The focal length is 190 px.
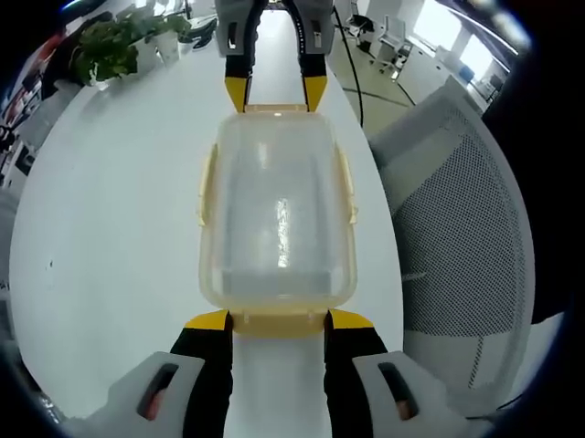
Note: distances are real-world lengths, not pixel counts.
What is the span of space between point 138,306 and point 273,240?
185 millimetres

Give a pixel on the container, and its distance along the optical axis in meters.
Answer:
(277, 219), 0.185 meters

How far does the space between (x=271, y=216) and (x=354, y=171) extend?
14.6cm

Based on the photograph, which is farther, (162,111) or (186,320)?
(162,111)

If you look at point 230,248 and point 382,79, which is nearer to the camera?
point 230,248

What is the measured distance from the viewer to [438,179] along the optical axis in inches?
7.94

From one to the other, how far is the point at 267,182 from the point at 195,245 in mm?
106

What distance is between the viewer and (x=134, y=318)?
158 mm

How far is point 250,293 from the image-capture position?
0.520ft

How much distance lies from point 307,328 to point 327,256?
7.7 centimetres

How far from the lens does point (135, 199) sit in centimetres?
20.8

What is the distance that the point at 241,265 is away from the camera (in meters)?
0.166

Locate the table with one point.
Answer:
(110, 201)

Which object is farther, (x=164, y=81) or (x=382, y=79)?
(x=382, y=79)

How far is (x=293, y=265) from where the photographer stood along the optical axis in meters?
0.170

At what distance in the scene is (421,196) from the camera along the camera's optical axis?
22.8 cm

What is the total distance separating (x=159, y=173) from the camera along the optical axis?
0.737 ft

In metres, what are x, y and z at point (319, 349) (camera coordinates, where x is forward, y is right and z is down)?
(0.173, 0.035, 0.137)

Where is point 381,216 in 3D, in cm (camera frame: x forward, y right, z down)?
(23.5, 12.5, -0.7)
